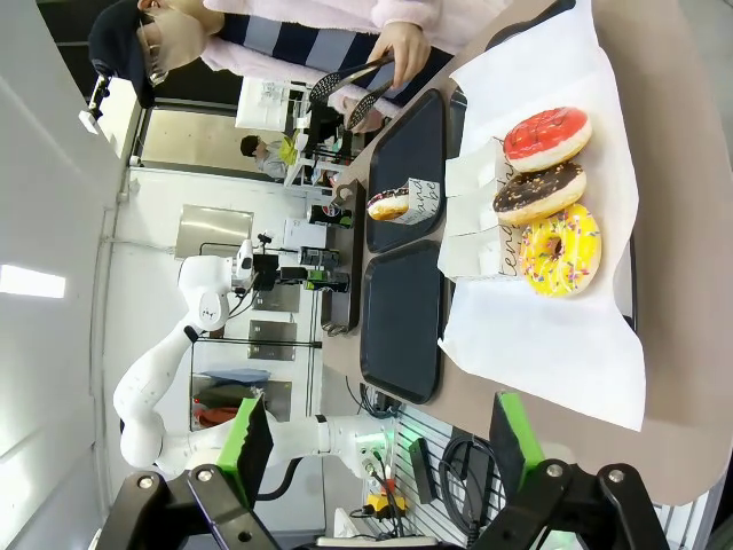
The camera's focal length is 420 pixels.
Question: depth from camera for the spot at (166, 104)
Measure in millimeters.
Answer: 3254 millimeters

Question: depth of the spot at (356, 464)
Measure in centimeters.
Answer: 89.7 centimeters

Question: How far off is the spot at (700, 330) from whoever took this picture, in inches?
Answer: 9.9 inches

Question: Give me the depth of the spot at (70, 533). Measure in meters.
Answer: 2.337 meters

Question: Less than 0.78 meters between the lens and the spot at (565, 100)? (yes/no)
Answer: yes

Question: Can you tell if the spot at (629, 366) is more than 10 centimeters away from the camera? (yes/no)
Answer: yes

